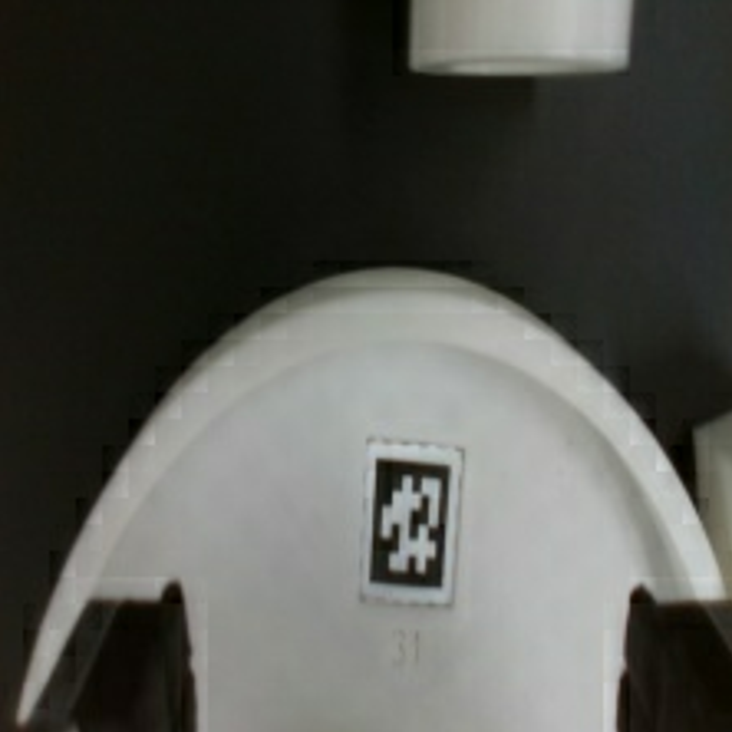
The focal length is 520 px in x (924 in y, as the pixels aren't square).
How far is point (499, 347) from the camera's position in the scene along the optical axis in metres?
0.120

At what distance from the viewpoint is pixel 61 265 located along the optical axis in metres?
0.127

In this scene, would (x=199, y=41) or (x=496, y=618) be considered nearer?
(x=199, y=41)

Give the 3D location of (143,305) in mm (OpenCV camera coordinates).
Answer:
(-55, -8, 129)

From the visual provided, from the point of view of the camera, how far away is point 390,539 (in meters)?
0.138

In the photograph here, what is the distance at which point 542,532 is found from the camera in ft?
0.464

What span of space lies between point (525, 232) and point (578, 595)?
59 millimetres

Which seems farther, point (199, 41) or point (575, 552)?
point (575, 552)

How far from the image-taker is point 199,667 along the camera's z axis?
13.8cm

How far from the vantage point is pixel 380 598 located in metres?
0.141

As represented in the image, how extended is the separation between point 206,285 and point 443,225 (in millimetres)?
60

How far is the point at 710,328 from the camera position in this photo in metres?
0.140

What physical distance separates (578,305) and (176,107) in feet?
0.343

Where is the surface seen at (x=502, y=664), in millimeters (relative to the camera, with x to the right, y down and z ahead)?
(38, 47, 147)

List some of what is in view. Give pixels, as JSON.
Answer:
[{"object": "leg", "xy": [519, 28]}]

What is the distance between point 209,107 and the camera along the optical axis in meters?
0.123

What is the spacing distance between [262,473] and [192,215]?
0.129ft
